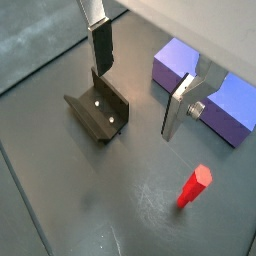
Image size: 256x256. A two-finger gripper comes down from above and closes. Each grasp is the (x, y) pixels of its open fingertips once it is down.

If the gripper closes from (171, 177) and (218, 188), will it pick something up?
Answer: Yes

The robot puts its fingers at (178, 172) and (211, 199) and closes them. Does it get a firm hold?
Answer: Yes

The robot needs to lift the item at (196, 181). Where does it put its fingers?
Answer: [[183, 170], [206, 202]]

